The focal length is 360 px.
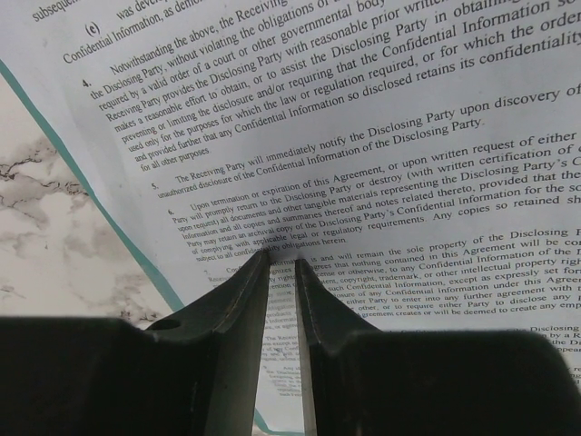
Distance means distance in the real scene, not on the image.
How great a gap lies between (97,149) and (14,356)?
128mm

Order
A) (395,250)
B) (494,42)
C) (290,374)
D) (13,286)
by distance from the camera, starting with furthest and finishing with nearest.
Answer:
(13,286) > (290,374) > (395,250) > (494,42)

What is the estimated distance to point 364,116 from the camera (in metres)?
0.108

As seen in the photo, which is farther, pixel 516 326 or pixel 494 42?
pixel 516 326

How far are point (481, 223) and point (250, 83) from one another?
0.089 m

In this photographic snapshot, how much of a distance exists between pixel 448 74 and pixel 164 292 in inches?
6.34

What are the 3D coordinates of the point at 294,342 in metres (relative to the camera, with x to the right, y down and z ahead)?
(0.001, 0.062, 0.183)

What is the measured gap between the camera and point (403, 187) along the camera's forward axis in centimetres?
11.9

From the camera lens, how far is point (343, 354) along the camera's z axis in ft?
0.122

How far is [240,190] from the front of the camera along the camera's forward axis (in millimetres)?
136

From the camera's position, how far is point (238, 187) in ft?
0.444

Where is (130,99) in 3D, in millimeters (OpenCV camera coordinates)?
(-57, -43, 124)

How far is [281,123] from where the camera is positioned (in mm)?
117

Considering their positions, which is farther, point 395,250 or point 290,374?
point 290,374

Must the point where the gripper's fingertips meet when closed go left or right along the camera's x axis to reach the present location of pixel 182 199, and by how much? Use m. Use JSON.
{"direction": "left", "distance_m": 0.039}

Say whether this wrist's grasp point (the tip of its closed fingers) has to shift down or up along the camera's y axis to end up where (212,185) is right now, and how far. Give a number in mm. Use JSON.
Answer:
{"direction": "up", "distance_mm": 33}

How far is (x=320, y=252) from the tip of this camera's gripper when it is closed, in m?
0.019

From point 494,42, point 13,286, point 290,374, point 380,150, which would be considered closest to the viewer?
point 494,42

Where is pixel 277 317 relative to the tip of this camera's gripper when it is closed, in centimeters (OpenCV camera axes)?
(-0.1, 2.8, 2.5)

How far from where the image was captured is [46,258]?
0.641 ft

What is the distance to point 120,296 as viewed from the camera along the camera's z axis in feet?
0.653

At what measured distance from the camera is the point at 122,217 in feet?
0.526

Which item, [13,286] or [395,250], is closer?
[395,250]

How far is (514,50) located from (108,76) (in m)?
0.124

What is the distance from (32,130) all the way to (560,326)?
8.83 inches

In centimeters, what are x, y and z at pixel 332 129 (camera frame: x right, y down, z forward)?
(1.3, -3.0, 11.3)

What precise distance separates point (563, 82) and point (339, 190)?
0.224 ft
